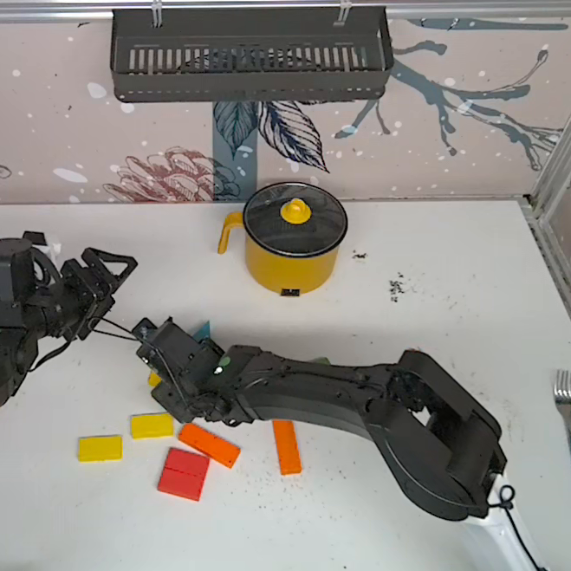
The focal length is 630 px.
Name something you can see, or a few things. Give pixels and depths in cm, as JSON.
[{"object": "leftmost yellow block", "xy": [100, 448], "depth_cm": 92.0}, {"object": "yellow pot with lid", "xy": [292, 236], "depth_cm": 104.4}, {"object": "fork with teal handle", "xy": [563, 379], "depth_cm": 96.2}, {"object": "black wire shelf basket", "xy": [207, 54], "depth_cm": 107.5}, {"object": "red square block", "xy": [184, 473], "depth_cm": 90.7}]
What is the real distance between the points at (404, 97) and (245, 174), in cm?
32.2
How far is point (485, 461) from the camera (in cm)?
56.1
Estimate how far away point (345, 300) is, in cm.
108.5
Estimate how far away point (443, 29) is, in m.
1.016
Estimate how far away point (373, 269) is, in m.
1.128
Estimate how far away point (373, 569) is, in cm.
81.5
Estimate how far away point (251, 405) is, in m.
0.677
